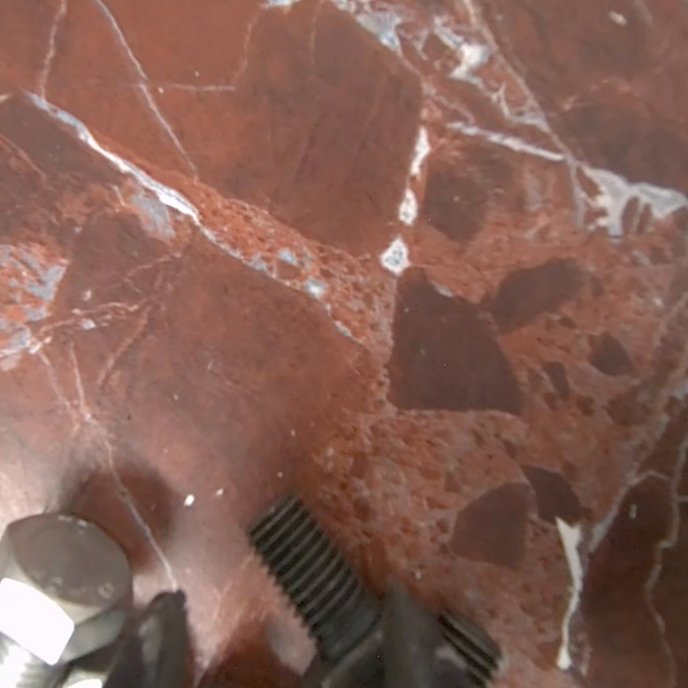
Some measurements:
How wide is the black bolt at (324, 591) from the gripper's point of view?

~0.013 m

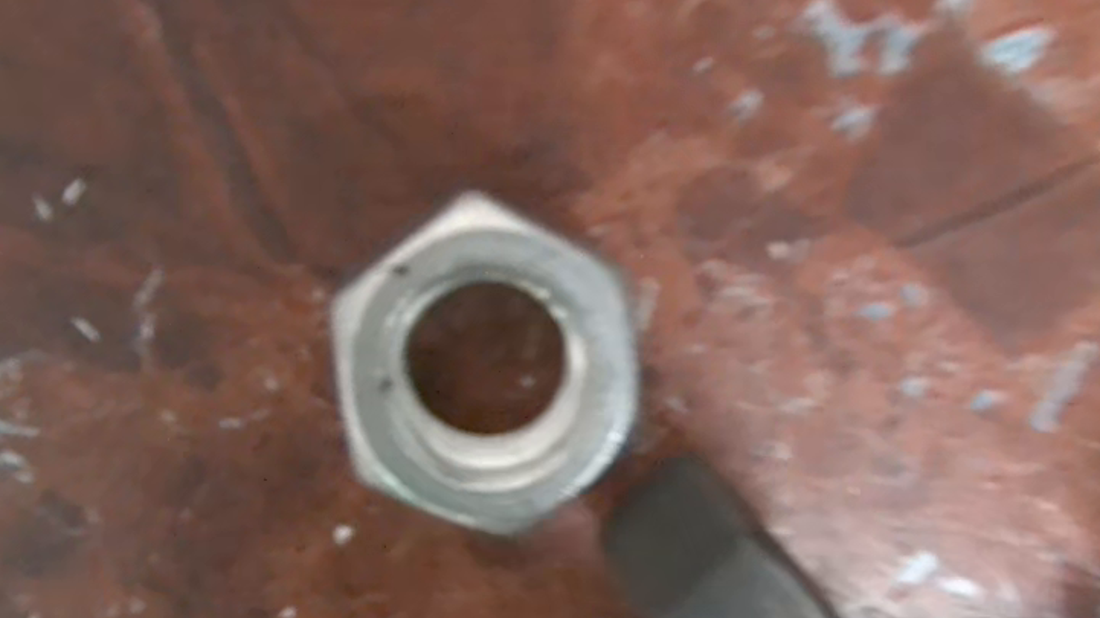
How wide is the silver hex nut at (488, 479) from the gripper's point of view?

~0.025 m

